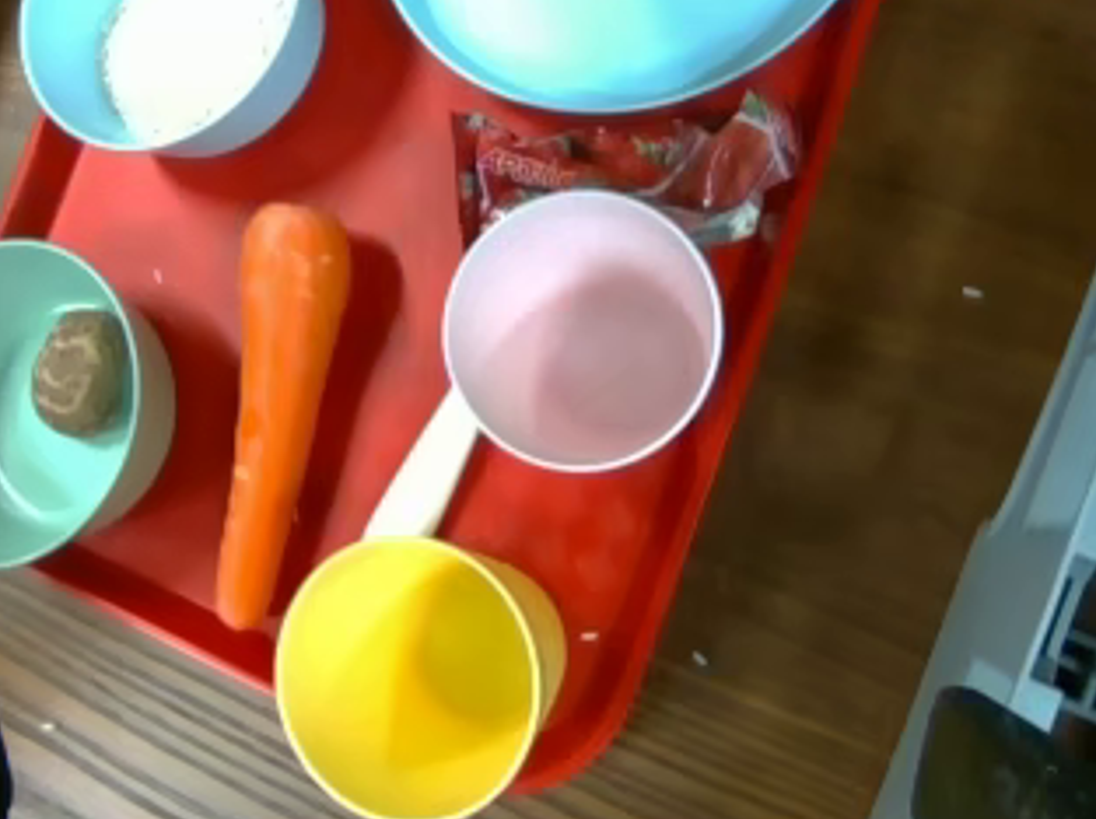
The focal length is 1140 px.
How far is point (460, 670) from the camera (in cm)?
37.7
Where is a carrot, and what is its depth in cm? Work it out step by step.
Position in the image: (292, 243)
Edge pixels: (269, 613), (300, 208)
Size in pixels = sqrt((300 - 269)**2 + (613 - 208)**2) = 406 px
Physical size ~ 14.3 cm
Distance = focal length * physical size / size in pixels = 1140 * 14.3 / 406 = 40.2 cm
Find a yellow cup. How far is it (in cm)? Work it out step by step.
Position in the image: (425, 642)
Edge pixels: (348, 802), (471, 554)
Size in pixels = sqrt((471 - 348)**2 + (802 - 554)**2) = 277 px
Physical size ~ 8.4 cm
Distance = focal length * physical size / size in pixels = 1140 * 8.4 / 277 = 34.6 cm
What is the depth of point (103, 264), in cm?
45.8
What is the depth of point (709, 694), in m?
0.362
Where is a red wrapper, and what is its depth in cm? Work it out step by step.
Position in the image: (705, 169)
Edge pixels: (459, 187), (791, 166)
Size in pixels = sqrt((791 - 459)**2 + (187 - 166)**2) = 333 px
Physical size ~ 10.9 cm
Distance = focal length * physical size / size in pixels = 1140 * 10.9 / 333 = 37.3 cm
